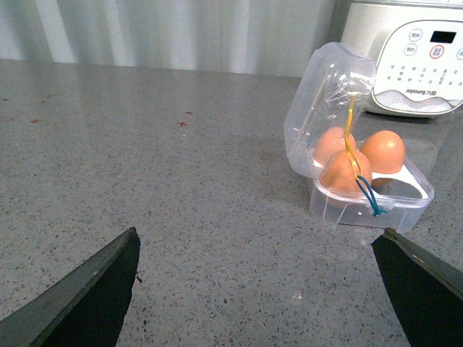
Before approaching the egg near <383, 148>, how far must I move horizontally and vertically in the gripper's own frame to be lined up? Right by 13.7 centimetres; down by 4.4 centimetres.
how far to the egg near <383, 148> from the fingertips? 22.6 centimetres.
